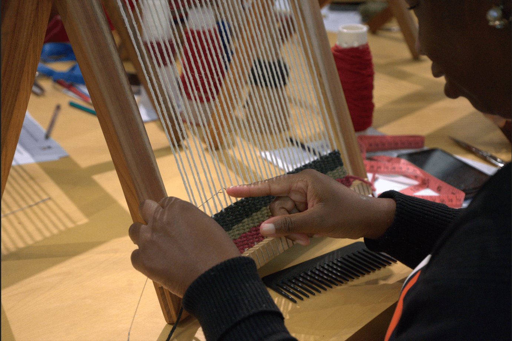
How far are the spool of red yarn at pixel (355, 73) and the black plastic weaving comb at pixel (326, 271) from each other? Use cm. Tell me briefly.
Close to 42.0 centimeters.
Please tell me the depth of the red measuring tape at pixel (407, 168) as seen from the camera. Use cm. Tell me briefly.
About 93.7 centimeters from the camera.
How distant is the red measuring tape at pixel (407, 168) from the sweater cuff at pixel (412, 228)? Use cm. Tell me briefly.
approx 26.4 centimeters
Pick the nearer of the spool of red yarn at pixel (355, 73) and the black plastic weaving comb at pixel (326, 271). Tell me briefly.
The black plastic weaving comb, it seems.
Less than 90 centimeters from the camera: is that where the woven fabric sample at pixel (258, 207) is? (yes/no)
Yes.
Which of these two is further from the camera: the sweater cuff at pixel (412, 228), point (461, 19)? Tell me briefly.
The sweater cuff at pixel (412, 228) is deeper.
